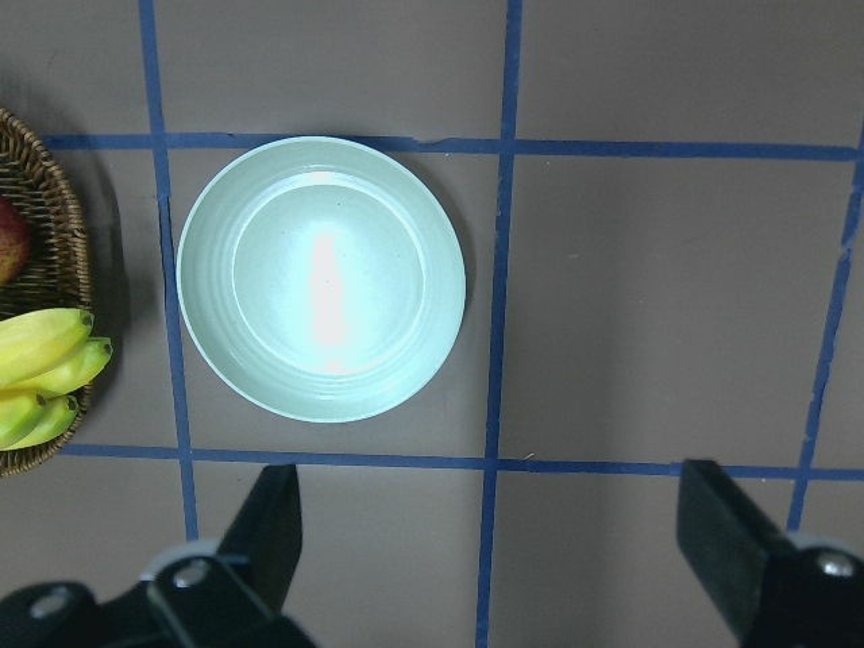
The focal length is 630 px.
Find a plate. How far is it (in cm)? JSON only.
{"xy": [321, 269], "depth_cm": 44.6}
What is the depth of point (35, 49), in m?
0.42
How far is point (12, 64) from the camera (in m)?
0.42
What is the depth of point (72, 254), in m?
0.43
